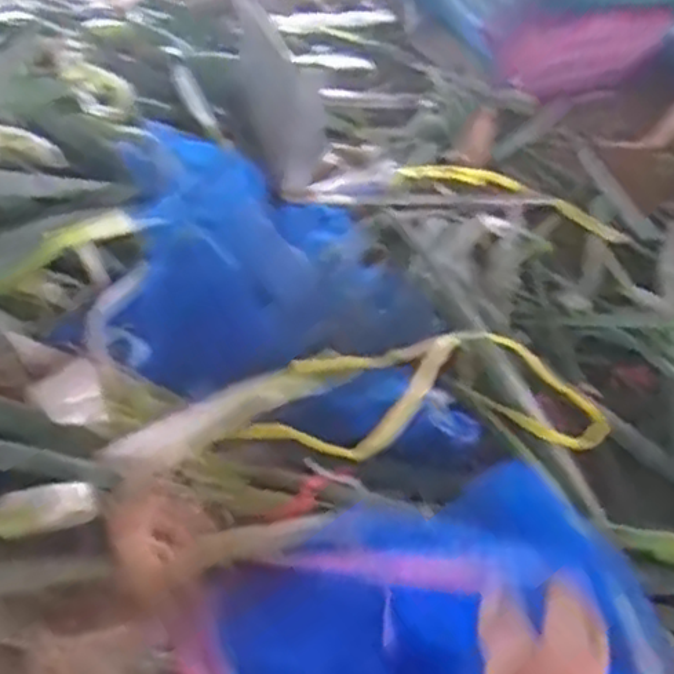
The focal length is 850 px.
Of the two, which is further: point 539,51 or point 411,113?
point 539,51

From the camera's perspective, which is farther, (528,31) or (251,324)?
(528,31)

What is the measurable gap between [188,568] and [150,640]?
0.195 ft

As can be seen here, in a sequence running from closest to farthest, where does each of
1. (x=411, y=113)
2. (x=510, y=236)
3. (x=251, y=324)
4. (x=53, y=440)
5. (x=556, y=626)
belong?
1. (x=556, y=626)
2. (x=53, y=440)
3. (x=251, y=324)
4. (x=510, y=236)
5. (x=411, y=113)

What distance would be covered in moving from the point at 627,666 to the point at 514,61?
1000mm

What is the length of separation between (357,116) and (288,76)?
0.318m

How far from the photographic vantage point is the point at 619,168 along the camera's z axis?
4.075 ft

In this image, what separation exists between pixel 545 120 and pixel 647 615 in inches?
31.32

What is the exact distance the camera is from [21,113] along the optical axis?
3.422 ft

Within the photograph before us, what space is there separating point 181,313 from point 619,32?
867 millimetres

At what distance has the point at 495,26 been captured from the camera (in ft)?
4.557

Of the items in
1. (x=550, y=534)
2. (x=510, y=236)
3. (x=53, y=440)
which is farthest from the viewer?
(x=510, y=236)

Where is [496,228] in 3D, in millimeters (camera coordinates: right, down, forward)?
(193, -131, 1032)

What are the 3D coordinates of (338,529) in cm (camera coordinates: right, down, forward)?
(0.1, 16.2, 71.4)

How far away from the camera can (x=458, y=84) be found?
1398 mm

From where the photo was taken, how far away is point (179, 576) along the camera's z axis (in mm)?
665

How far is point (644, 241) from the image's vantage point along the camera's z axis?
1038mm

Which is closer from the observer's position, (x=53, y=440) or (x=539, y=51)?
(x=53, y=440)

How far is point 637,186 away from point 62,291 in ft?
2.689

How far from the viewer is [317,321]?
923mm

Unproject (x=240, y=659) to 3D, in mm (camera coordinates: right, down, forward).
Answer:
(-70, 235, 618)

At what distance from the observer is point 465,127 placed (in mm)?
1252

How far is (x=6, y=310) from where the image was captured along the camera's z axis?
863mm
